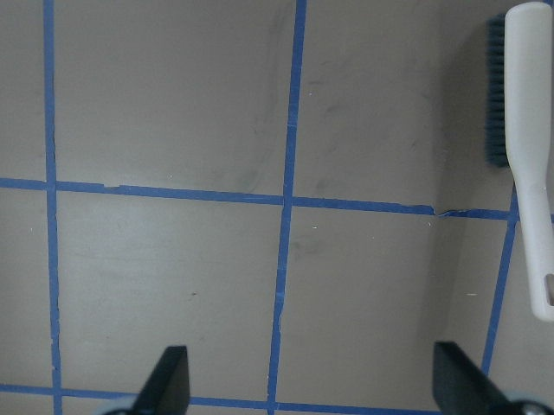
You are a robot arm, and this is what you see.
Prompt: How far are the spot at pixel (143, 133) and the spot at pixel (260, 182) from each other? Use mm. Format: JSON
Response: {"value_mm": 129}

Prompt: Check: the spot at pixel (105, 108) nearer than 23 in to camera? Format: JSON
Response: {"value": true}

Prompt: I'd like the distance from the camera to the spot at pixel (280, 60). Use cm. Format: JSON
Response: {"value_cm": 39.4}

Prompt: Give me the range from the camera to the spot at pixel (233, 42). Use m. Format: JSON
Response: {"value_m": 0.390}

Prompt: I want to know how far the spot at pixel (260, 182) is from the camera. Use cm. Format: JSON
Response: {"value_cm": 41.6}

